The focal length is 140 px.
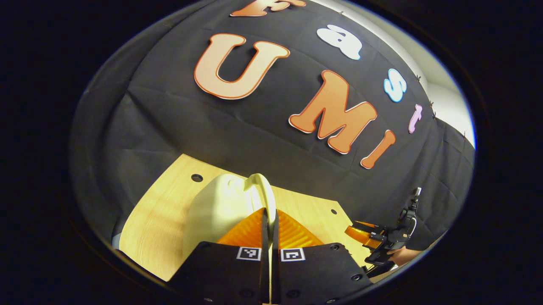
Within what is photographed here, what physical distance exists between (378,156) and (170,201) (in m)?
1.026

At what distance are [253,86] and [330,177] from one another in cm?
60.9

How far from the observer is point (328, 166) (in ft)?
2.039

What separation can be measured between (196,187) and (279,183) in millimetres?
404

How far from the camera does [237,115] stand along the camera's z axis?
17.90 inches

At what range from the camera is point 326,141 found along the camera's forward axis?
0.536 m

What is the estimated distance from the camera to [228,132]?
496 mm

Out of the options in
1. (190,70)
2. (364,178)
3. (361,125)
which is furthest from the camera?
(364,178)

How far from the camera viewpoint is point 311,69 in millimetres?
361

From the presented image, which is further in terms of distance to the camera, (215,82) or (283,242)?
(215,82)

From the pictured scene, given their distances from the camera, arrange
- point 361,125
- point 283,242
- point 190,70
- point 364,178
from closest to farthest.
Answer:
point 283,242 < point 190,70 < point 361,125 < point 364,178

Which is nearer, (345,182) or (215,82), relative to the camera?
(215,82)

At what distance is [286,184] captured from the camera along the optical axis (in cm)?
68.8

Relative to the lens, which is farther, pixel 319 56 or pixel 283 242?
pixel 319 56

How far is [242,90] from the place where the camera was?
39.5 cm

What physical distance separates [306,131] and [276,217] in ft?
1.449

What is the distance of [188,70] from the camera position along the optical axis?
32.6 cm

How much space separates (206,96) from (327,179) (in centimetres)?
71.2

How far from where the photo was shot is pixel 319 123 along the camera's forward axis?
48.2 cm

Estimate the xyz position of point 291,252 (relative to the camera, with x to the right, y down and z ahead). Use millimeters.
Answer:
(12, 68, 63)

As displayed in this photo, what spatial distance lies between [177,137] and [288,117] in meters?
0.474

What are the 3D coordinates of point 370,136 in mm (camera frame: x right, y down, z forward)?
(479, -106, 527)

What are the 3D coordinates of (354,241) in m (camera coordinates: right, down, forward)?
(0.487, 0.578, 0.529)
